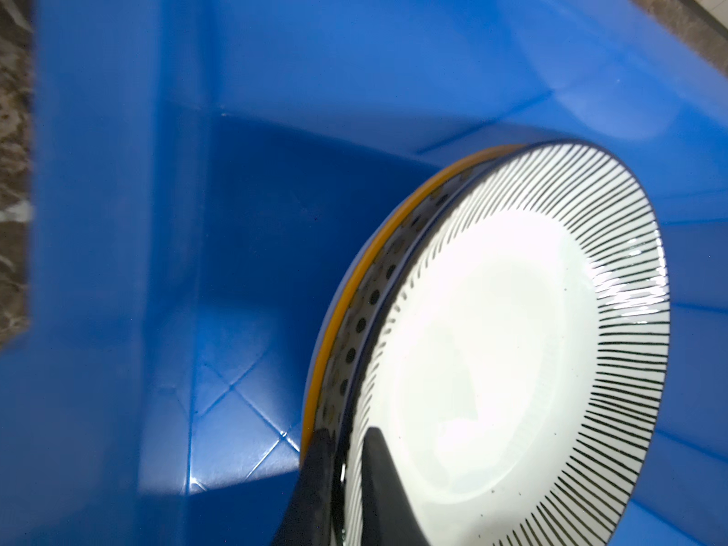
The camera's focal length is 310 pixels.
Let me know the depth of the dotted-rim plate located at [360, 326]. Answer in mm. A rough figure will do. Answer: Looks like 87 millimetres.
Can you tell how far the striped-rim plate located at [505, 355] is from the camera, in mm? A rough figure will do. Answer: Around 160 millimetres.
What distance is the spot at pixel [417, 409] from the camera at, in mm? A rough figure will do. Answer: The spot at pixel [417, 409] sits about 135 millimetres away.
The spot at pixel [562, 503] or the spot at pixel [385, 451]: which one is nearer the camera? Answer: Should be the spot at pixel [385, 451].
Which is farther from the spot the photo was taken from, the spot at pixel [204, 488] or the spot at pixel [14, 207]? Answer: The spot at pixel [204, 488], it's more distant.
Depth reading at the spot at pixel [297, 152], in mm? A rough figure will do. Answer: About 134 millimetres.
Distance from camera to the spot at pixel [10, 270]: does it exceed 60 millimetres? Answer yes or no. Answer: Yes.
